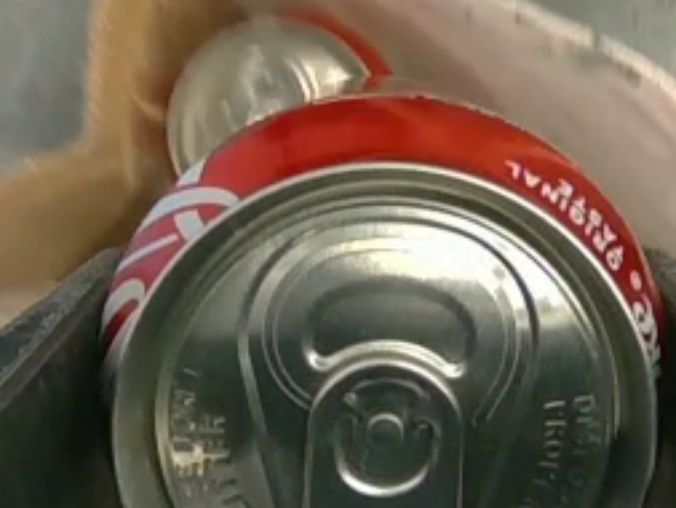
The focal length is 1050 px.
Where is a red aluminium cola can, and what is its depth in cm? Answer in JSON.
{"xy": [383, 324], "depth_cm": 10.9}
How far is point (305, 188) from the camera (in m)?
0.109
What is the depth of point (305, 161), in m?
0.112
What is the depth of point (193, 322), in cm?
10.9
